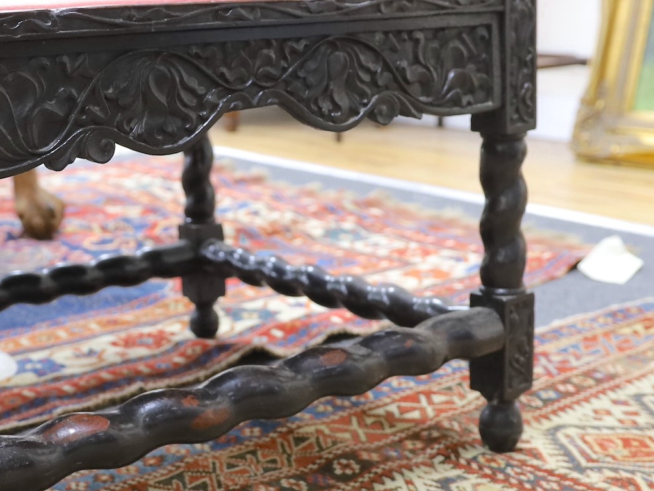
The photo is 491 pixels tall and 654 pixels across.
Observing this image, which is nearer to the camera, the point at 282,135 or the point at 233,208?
the point at 233,208

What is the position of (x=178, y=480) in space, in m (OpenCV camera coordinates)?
(-0.21, 0.33, 1.54)

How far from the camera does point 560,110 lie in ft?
15.2

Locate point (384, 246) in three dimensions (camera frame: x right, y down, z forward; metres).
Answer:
(0.15, 0.00, 2.91)

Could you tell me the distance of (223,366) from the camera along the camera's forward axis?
6.64 feet

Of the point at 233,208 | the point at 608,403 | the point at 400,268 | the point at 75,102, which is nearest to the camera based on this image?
the point at 75,102

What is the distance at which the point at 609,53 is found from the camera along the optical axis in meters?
4.14

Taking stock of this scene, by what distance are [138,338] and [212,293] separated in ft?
0.60

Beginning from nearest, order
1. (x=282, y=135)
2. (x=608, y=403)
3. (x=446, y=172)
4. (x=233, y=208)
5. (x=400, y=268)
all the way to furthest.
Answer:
(x=608, y=403) < (x=400, y=268) < (x=233, y=208) < (x=446, y=172) < (x=282, y=135)

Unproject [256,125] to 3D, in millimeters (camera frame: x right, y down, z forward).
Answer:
(-347, -582, 5408)

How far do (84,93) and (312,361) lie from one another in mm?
509

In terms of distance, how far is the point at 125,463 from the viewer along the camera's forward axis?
4.20 ft

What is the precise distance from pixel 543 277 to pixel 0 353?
1.23m

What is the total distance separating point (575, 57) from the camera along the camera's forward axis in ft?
14.6

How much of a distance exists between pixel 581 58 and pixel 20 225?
2343mm

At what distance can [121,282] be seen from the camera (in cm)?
201

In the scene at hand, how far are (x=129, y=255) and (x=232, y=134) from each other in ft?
10.3

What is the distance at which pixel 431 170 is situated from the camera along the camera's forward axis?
13.1 feet

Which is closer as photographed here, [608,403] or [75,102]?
[75,102]

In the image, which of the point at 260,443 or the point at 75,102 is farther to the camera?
the point at 260,443

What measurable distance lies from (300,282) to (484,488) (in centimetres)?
56

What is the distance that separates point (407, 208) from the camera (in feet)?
10.9

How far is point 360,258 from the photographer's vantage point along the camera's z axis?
2.79 meters
